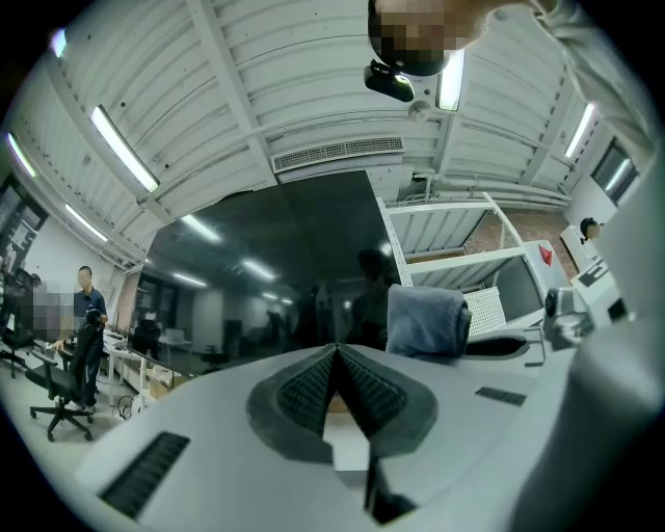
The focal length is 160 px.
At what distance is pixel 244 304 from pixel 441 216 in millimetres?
1211

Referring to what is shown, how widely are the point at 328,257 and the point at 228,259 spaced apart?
0.32 m

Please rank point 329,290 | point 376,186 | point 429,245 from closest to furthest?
point 329,290 < point 429,245 < point 376,186

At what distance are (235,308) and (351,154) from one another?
4.958ft

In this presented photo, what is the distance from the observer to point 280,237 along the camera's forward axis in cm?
45.2

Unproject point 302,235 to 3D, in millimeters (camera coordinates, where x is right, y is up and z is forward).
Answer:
(-88, 91, 447)

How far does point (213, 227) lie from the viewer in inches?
20.63

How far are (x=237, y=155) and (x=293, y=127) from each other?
697 mm

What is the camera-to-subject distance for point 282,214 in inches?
19.41

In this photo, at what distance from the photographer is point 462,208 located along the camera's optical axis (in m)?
0.87

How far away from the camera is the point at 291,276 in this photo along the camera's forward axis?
39.5 centimetres

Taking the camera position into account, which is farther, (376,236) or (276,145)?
(276,145)

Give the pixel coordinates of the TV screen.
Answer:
(271, 280)

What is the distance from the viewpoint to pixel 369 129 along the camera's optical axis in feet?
4.09

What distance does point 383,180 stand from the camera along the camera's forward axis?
1.45 metres

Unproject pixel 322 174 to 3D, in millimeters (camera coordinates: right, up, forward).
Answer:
(-103, 924, 1430)

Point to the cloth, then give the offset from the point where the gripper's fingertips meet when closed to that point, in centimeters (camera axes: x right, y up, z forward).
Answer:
[426, 320], offset (7.5, 0.5, 1.3)

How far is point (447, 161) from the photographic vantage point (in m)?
1.37

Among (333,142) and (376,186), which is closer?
(333,142)
